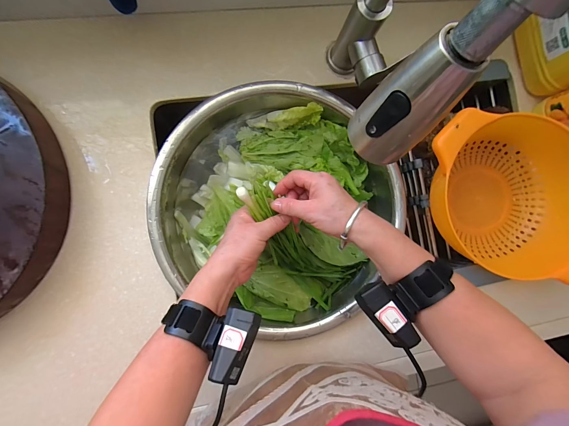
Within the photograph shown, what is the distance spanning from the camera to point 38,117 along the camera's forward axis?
1.180 ft

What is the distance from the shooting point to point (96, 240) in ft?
1.24

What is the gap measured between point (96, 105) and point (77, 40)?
3.79 inches

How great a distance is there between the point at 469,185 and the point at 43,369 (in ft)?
2.25

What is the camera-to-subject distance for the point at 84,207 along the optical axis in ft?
1.25

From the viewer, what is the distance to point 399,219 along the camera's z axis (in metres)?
0.43

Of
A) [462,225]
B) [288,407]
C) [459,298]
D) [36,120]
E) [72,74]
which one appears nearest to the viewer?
[288,407]

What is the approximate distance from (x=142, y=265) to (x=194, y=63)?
301 millimetres

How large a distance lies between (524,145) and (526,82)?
113mm

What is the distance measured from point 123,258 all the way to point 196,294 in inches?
6.21

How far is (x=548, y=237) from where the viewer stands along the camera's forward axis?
431 mm

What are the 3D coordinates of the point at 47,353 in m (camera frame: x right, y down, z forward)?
(-0.311, 0.184, 0.363)

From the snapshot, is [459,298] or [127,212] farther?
[127,212]

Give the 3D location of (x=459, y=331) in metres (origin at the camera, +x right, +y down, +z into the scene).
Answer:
(0.167, 0.114, 0.266)

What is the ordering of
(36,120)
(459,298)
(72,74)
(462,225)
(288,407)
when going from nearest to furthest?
(288,407) < (459,298) < (36,120) < (72,74) < (462,225)

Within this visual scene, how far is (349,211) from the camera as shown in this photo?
1.020 ft

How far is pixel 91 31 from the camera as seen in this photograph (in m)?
0.39

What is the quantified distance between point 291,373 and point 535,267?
0.40m

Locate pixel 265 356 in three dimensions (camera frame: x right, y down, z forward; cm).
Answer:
(-2.7, 20.6, 39.9)

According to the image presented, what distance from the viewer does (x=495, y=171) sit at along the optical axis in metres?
0.47

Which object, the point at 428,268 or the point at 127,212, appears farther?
the point at 127,212

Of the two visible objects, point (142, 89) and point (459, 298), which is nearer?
point (459, 298)

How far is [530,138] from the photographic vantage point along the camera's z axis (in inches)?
17.21
